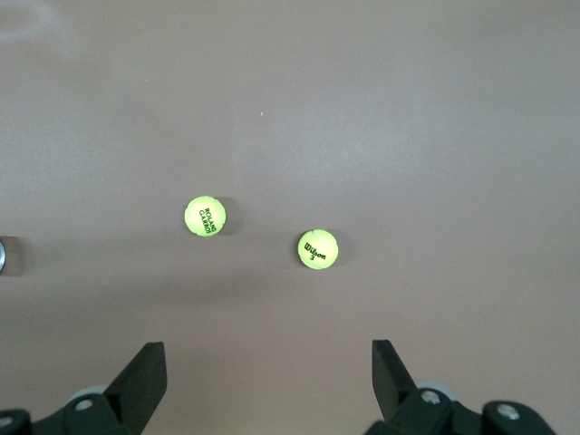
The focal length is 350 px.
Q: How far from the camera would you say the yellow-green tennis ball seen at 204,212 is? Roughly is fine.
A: Approx. 57 cm
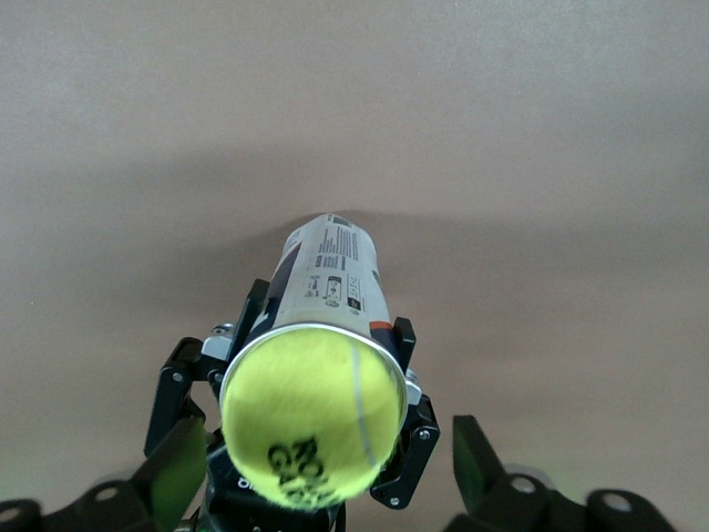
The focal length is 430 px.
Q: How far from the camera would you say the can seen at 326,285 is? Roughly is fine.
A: Approx. 20 cm
